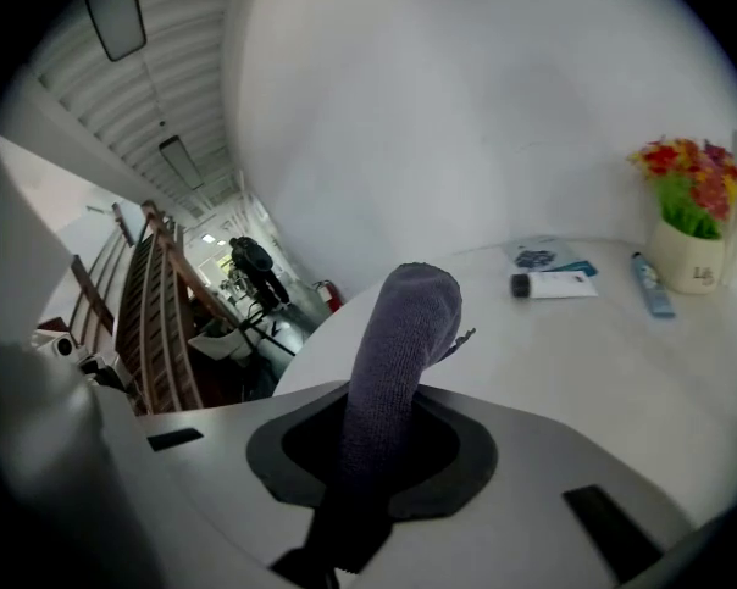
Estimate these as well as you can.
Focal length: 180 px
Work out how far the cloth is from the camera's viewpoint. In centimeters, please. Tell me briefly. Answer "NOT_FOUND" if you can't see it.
Close to 6.6 centimeters.

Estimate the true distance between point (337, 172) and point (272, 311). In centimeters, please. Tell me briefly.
Close to 311.5 centimeters.

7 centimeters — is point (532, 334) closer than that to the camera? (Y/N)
N

